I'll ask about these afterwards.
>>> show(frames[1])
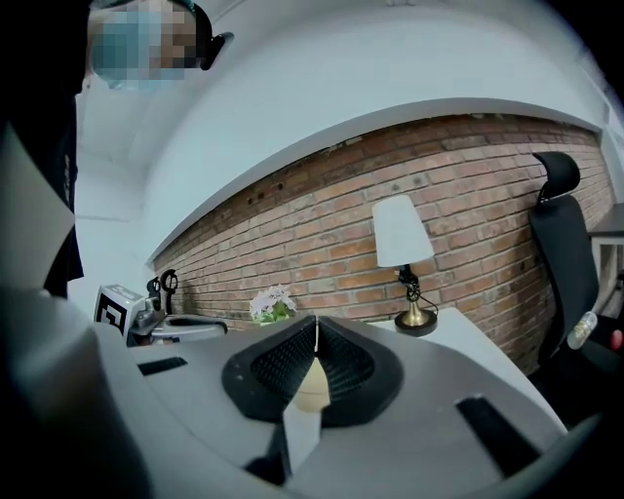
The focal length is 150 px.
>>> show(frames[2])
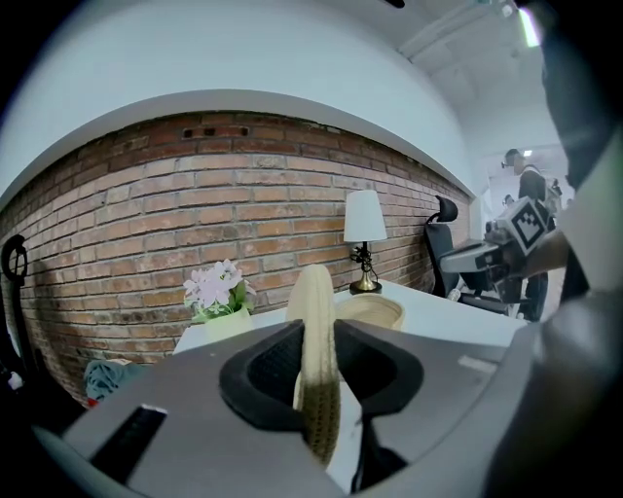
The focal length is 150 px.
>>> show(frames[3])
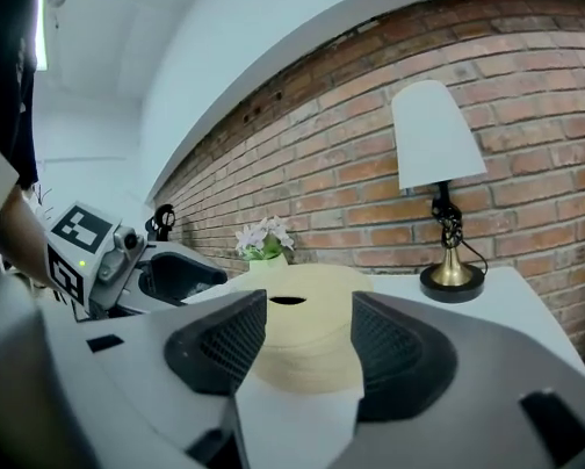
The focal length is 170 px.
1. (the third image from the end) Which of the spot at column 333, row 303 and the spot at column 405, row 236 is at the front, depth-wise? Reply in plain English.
The spot at column 405, row 236 is closest.
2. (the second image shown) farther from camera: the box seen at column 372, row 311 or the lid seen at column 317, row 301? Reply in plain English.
I'd go with the box.
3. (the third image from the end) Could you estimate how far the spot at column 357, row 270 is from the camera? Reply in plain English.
Roughly 52.2 centimeters.
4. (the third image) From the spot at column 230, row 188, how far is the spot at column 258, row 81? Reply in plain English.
Estimated: 49.4 centimeters.
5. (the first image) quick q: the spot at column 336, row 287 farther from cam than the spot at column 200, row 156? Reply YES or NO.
NO.
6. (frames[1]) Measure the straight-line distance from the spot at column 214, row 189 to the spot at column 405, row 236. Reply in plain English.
Roughly 82.1 centimeters in a straight line.
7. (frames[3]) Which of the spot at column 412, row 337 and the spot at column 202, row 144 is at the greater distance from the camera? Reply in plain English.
The spot at column 202, row 144, by depth.
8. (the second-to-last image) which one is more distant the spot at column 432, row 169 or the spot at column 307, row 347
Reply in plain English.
The farther one is the spot at column 432, row 169.
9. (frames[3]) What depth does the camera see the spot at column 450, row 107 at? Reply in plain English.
The spot at column 450, row 107 sits about 16.9 centimeters away.
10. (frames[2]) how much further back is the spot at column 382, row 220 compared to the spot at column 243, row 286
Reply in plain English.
It's 13.4 centimeters deeper.
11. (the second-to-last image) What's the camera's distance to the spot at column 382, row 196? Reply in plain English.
The depth is 69.1 centimeters.
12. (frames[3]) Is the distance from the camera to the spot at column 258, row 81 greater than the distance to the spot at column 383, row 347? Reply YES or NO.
YES.
